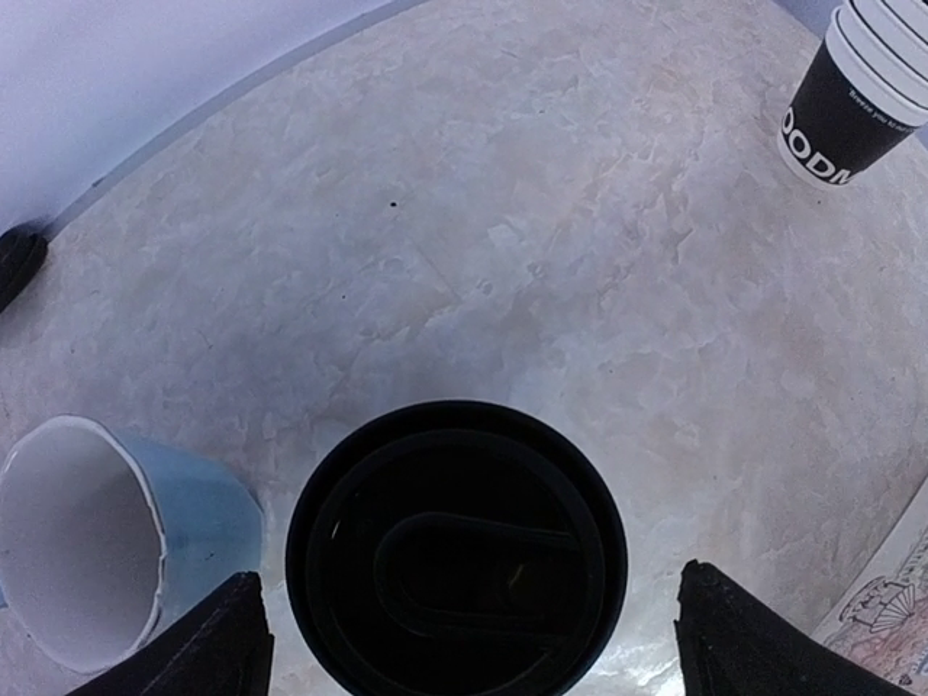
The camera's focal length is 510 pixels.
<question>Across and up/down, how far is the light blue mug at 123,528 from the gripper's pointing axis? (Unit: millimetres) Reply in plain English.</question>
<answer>To center the light blue mug at 123,528 on the tool axis, the gripper moves 148 millimetres to the left and 60 millimetres down.</answer>
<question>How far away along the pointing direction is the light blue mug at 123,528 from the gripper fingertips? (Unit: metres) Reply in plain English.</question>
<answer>For the fingertips to be even with the light blue mug at 123,528, the arm must advance 0.064 metres.</answer>
